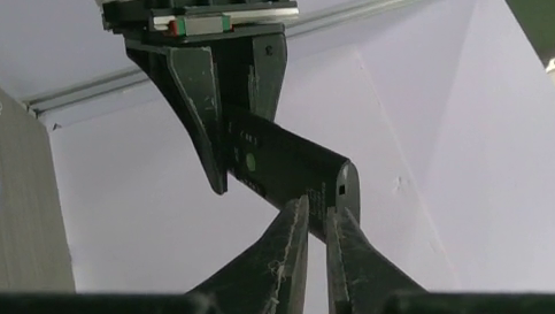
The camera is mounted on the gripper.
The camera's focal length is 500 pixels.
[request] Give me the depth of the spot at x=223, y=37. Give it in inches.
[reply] From the viewpoint of this photo, the spot at x=223, y=37 is 9.9 inches away.
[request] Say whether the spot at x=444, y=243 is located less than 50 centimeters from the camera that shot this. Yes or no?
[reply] no
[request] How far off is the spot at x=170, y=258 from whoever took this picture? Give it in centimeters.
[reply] The spot at x=170, y=258 is at a depth of 85.1 centimeters.
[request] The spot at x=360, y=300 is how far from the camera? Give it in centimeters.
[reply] Relative to the camera, the spot at x=360, y=300 sits at a depth of 7.3 centimeters.
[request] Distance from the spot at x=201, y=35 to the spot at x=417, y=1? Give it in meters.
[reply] The 3D distance between the spot at x=417, y=1 and the spot at x=201, y=35 comes to 0.859 meters.
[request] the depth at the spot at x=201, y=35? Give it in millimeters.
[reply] From the viewpoint of this photo, the spot at x=201, y=35 is 246 millimeters away.
